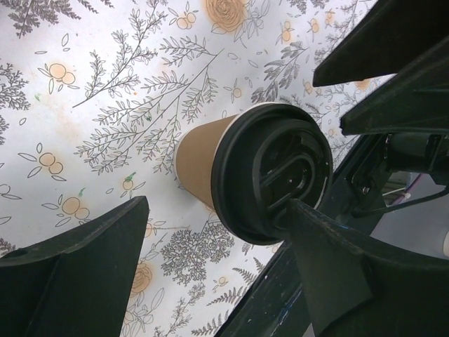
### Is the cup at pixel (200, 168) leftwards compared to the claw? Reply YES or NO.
YES.

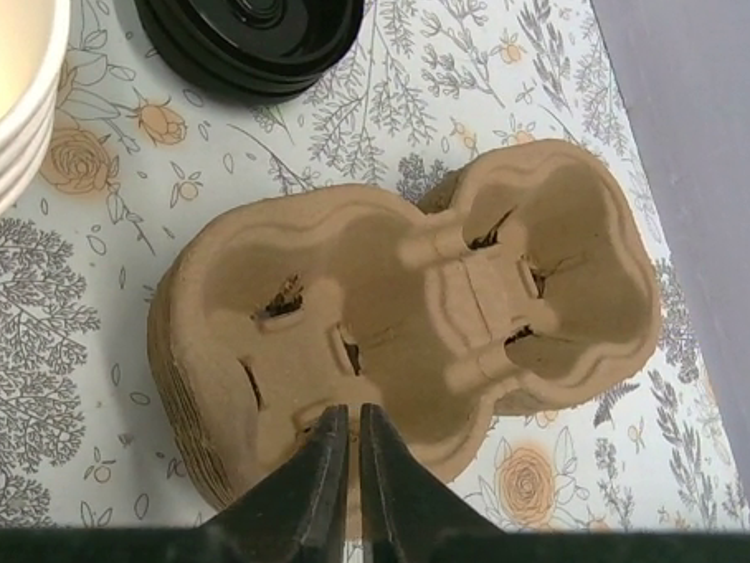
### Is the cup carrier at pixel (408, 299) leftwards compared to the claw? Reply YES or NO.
NO.

